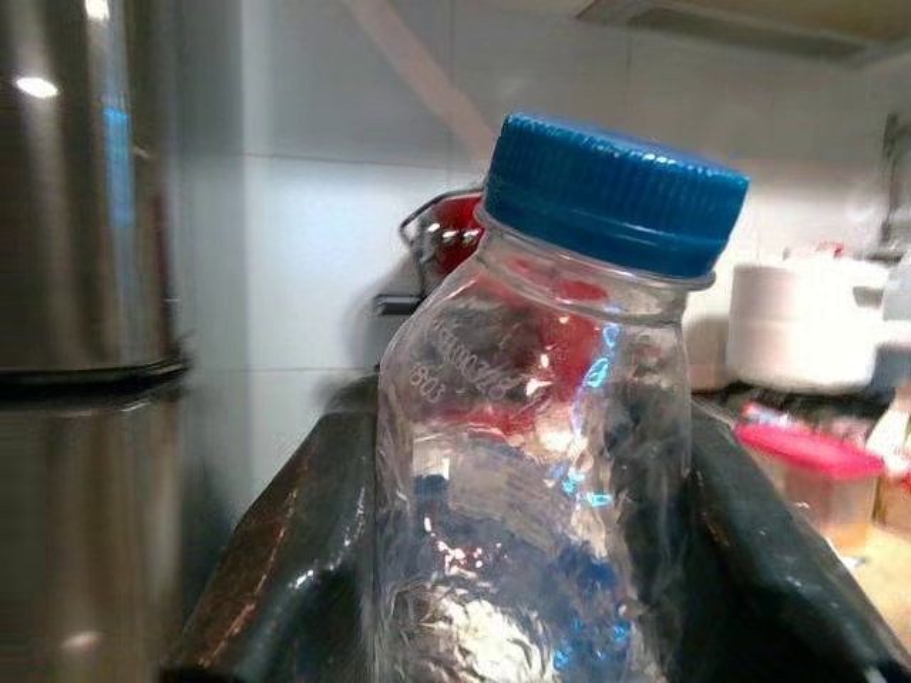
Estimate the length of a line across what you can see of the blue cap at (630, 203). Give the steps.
Actual size ≈ 2.9 cm
Opposite edges: (491, 163), (731, 232)
Size in pixels = sqrt((731 - 491)^2 + (232 - 163)^2) = 250 px
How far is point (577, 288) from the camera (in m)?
0.07
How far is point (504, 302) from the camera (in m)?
0.07
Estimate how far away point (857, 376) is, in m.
0.76
